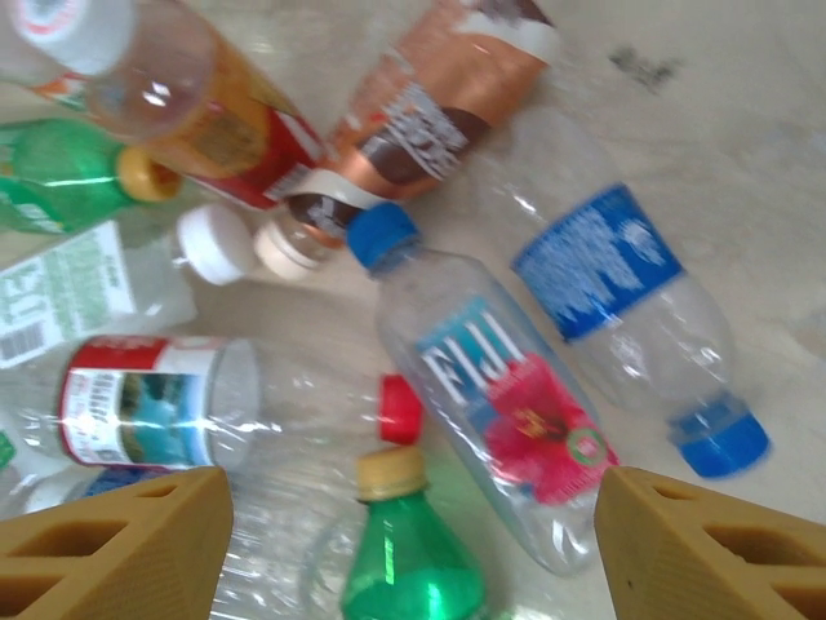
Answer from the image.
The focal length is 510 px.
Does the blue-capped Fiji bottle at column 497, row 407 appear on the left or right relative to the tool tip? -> Right
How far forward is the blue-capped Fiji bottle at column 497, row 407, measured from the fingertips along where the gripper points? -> 83 millimetres
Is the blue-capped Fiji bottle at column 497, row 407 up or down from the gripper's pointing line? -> Down
